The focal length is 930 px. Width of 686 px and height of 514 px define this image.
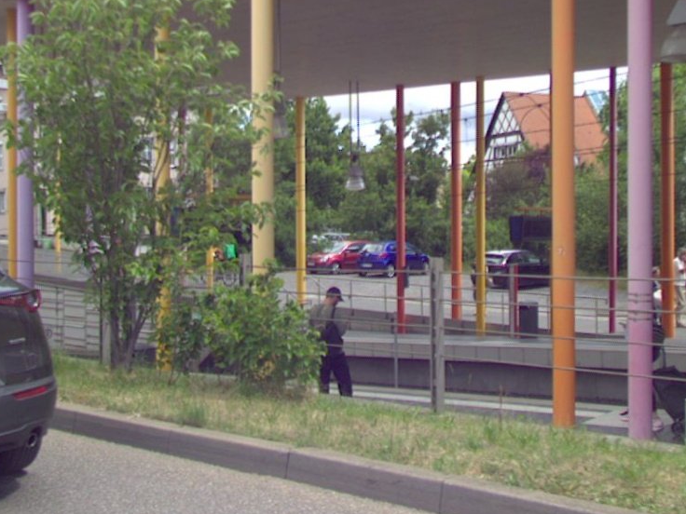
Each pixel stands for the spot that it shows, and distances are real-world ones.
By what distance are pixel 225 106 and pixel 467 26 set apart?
1071cm

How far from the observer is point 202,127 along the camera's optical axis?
8.08 metres

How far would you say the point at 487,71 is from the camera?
23234 millimetres

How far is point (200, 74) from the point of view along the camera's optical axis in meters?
8.26

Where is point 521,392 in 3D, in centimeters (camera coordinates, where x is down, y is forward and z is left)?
(297, 2129, -400)

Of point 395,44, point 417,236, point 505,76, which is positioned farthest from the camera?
point 417,236

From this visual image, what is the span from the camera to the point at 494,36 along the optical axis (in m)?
18.7

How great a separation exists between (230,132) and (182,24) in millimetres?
1276

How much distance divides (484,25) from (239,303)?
40.6 ft

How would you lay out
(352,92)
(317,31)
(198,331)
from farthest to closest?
(352,92)
(317,31)
(198,331)

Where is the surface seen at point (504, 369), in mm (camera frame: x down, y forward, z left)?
(2481, 21536, -3667)

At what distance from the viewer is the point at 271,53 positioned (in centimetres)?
1157

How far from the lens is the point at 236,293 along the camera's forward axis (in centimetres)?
770

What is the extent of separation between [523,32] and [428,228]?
91.3ft

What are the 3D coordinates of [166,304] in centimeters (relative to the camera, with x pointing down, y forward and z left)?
(43, 872, 167)

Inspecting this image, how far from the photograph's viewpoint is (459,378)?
22.3 metres

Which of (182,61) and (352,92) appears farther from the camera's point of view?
(352,92)

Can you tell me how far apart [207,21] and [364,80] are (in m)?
17.3

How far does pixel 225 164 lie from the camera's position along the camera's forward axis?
8117mm

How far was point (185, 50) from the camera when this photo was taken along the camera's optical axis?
8195mm

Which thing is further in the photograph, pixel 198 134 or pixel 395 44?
pixel 395 44

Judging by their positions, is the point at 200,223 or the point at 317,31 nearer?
the point at 200,223

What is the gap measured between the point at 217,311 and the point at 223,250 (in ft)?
1.57
